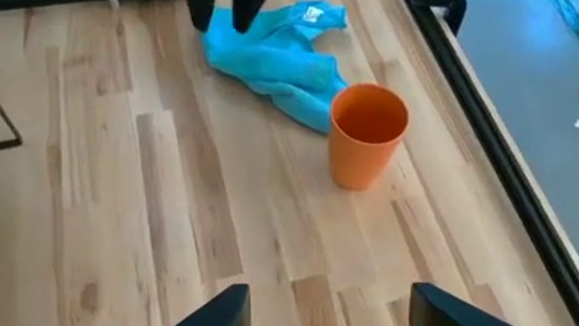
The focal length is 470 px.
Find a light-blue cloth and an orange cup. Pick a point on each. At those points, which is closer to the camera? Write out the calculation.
Light-blue cloth: pixel (268, 56), depth: about 56.7 cm
Orange cup: pixel (367, 106), depth: about 50.4 cm
Comparison: 50.4 < 56.7
Closer: orange cup
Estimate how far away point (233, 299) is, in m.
0.097
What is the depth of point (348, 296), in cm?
48.5
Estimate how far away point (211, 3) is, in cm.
26.3
